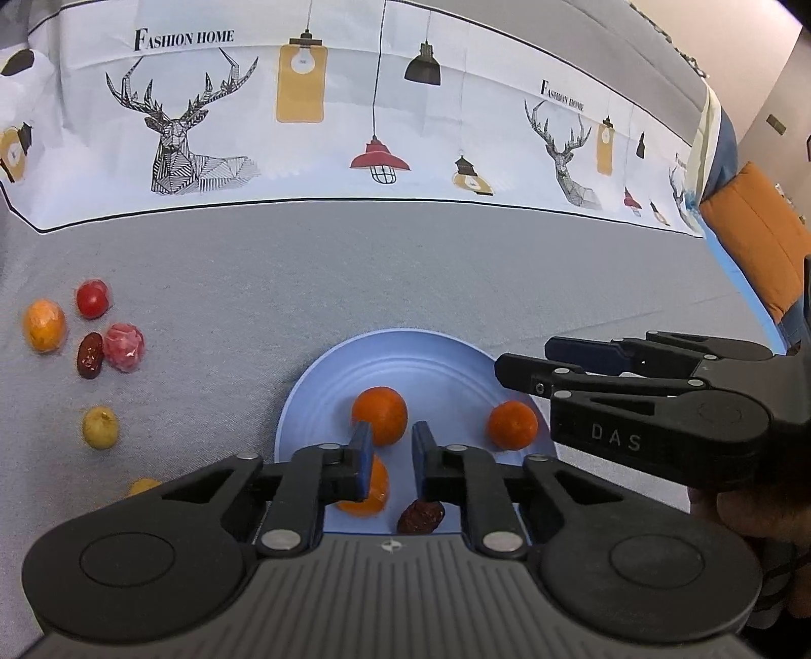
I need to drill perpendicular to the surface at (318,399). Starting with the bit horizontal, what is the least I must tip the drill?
About 50 deg
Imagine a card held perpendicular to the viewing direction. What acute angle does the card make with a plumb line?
About 50 deg
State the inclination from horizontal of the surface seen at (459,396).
About 4 deg
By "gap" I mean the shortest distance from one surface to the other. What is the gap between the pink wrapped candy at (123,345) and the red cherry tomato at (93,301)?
About 0.034 m
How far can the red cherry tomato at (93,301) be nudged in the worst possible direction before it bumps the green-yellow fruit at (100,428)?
About 0.081 m
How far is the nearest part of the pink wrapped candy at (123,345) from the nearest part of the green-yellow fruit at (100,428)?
About 0.034 m
